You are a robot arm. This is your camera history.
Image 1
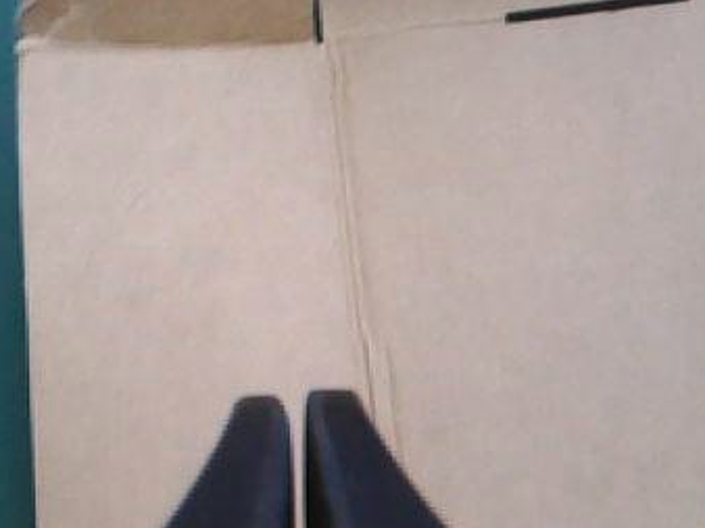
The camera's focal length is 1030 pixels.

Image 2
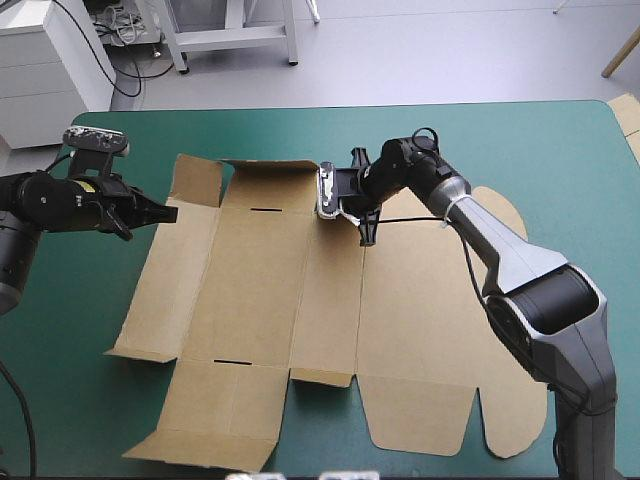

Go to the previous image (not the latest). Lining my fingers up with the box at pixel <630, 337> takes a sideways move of 11.2 centimeters to the right.
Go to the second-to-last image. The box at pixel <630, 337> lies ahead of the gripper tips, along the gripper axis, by 19.8 centimeters.
